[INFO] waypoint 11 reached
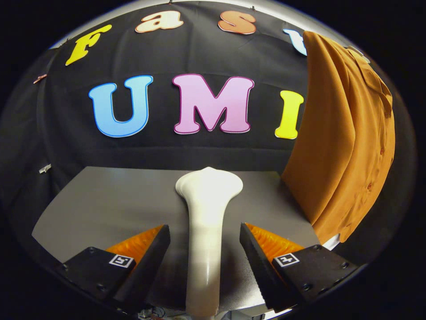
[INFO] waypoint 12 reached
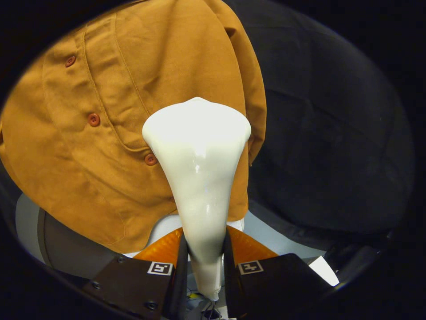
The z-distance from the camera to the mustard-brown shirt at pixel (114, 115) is 11 cm.
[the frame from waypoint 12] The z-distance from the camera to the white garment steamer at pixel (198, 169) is 11 cm.
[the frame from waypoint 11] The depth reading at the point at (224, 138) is 70 cm.
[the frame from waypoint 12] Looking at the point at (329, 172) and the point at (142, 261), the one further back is the point at (329, 172).
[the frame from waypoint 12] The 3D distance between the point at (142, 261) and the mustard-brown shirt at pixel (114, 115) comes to 14 cm.
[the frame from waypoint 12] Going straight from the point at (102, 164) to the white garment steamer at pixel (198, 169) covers 11 cm.
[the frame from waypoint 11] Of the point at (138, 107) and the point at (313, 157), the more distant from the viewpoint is the point at (138, 107).
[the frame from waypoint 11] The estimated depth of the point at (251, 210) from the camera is 22 cm.
